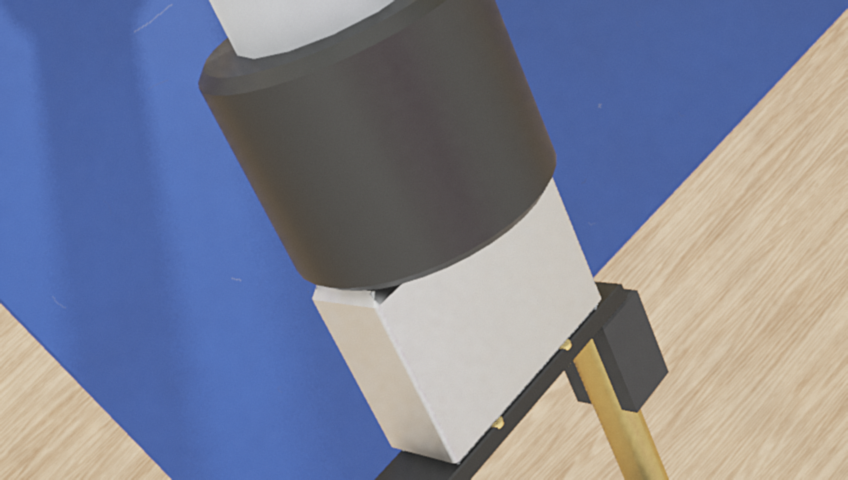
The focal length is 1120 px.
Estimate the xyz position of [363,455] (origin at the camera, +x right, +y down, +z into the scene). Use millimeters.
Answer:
(-29, 104, 543)

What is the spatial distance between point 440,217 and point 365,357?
0.164ft

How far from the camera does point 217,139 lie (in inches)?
22.68

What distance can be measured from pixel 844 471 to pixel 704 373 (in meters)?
0.179

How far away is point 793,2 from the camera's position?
1.937ft

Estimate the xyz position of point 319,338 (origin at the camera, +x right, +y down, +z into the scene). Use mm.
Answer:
(-52, 49, 555)

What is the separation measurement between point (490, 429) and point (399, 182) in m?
0.084

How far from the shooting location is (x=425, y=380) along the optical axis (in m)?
0.282

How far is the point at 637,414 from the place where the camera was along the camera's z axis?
0.354m

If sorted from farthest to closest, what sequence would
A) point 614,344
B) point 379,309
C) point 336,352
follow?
point 336,352, point 614,344, point 379,309

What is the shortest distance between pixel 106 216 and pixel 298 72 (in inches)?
13.90

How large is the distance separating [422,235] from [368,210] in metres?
0.014

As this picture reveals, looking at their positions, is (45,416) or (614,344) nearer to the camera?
(614,344)

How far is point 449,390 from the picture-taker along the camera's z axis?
11.33 inches

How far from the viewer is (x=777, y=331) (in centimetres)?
123.9

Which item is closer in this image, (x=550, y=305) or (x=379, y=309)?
(x=379, y=309)

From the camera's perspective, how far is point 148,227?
567 millimetres

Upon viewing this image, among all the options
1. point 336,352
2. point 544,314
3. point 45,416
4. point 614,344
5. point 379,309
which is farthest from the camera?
point 45,416

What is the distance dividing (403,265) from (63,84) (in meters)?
0.378

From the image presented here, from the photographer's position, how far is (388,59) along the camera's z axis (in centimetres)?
24.2

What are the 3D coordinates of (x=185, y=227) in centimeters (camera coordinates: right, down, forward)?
(-12.0, -0.6, 56.7)

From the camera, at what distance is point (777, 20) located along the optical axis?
1.930 feet

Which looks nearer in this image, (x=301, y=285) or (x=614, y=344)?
(x=614, y=344)
